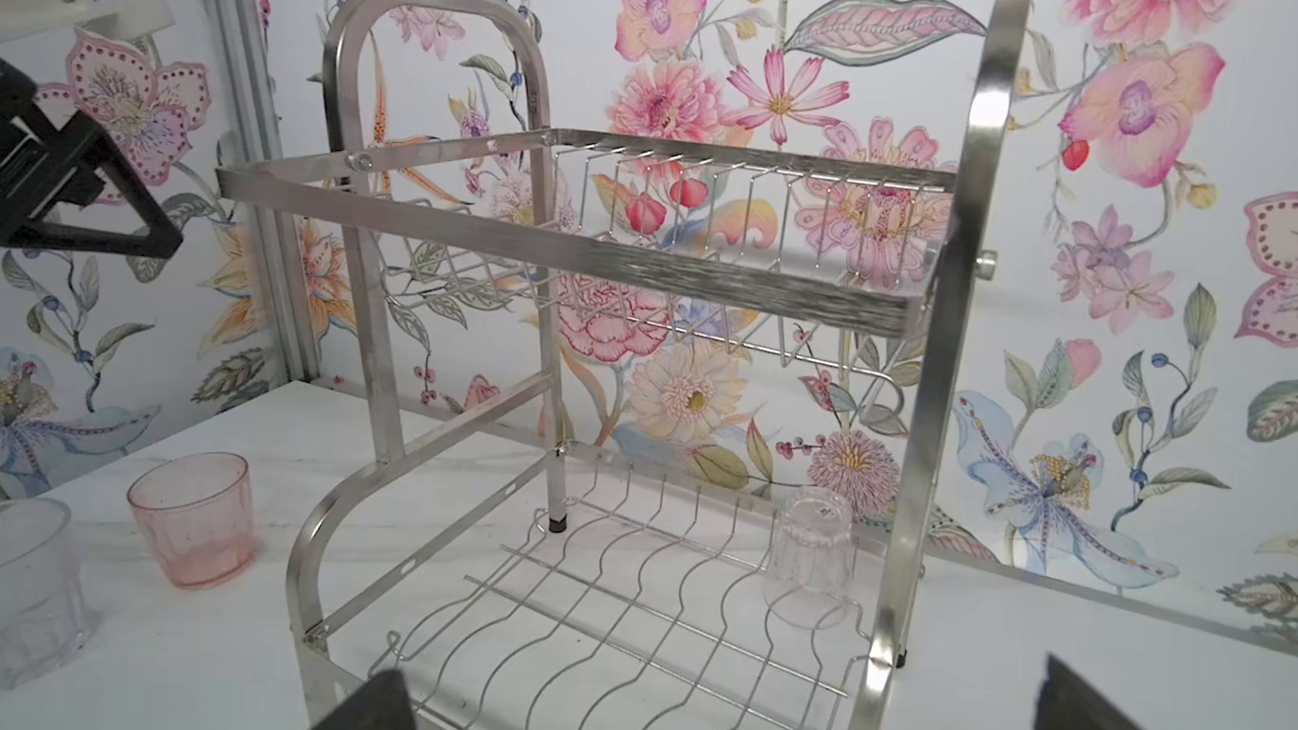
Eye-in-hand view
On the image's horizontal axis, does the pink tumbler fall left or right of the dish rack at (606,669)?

left

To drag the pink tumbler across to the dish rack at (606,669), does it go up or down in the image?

down

